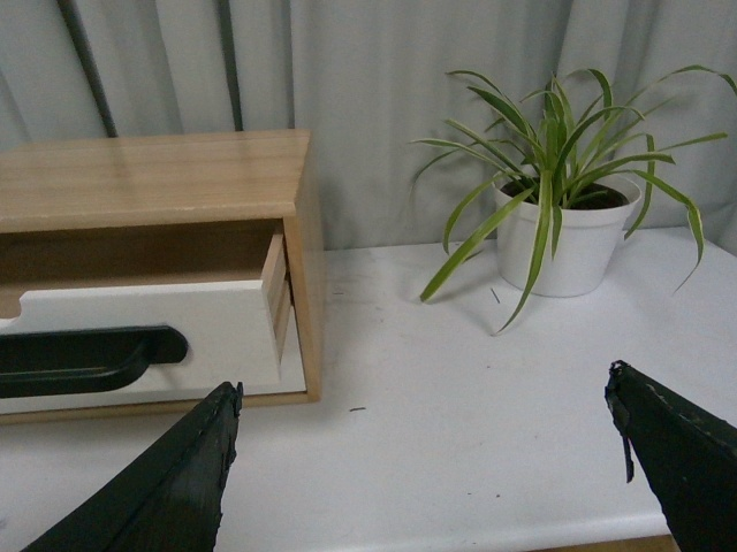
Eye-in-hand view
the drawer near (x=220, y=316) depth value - 27.6 cm
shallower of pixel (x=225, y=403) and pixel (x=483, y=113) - Pixel (x=225, y=403)
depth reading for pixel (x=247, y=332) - 28.4 cm
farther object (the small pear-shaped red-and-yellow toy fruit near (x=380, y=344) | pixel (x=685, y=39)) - Can't see any small pear-shaped red-and-yellow toy fruit
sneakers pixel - Not in frame
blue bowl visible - No
